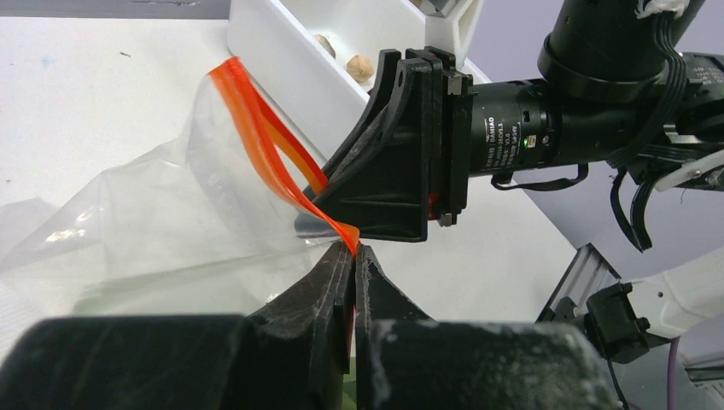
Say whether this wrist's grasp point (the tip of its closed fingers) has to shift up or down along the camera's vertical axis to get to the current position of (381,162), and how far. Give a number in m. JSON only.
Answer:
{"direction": "up", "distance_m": 0.042}

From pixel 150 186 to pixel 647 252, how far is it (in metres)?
0.854

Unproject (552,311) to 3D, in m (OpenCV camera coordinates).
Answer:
(0.305, 0.167, 0.605)

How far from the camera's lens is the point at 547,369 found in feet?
0.103

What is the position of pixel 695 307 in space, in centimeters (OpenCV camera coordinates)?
(37.6, 11.3, 41.9)

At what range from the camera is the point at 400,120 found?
7.51 inches

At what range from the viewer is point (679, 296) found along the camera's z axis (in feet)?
1.414

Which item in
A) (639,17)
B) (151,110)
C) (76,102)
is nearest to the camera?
(639,17)

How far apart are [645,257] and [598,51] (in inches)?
28.46

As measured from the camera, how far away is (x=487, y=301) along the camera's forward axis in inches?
21.54

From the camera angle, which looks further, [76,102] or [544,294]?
[544,294]

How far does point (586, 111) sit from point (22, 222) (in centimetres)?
44.4

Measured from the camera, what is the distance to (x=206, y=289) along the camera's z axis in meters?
0.351

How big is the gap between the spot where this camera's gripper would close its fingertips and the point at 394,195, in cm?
7.1

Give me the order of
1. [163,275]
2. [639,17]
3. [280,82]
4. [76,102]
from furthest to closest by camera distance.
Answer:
[280,82], [76,102], [163,275], [639,17]

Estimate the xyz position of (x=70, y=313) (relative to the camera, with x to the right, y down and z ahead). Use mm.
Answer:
(-240, 84, 297)

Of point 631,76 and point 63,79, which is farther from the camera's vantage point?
point 63,79

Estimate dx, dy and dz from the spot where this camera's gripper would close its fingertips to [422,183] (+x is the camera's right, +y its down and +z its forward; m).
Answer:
(0.035, -0.031, 0.057)

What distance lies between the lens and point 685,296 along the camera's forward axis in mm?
426

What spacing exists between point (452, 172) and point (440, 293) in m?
0.339

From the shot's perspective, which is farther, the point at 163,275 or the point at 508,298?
the point at 508,298

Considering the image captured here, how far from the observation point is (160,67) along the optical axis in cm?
49.2

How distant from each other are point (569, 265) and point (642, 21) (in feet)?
2.094

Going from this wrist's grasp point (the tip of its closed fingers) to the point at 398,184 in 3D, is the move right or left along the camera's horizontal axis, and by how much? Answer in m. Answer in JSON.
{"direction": "right", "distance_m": 0.022}

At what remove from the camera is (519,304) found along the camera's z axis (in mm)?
577

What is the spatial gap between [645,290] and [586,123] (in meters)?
0.371

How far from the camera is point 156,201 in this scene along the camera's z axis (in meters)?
0.377
